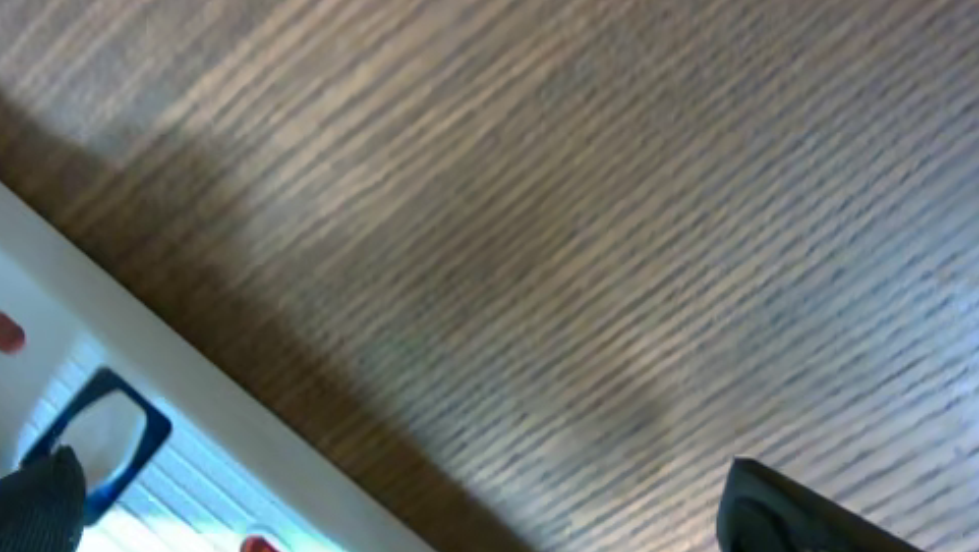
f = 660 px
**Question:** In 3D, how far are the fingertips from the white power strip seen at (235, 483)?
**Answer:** ~2.6 centimetres

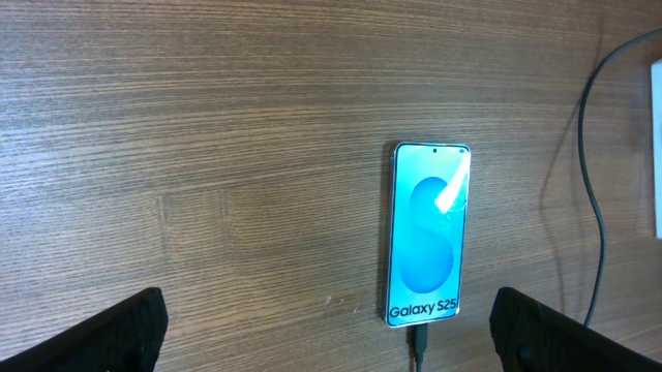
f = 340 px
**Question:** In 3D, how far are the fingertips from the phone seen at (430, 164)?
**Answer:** ~18.8 centimetres

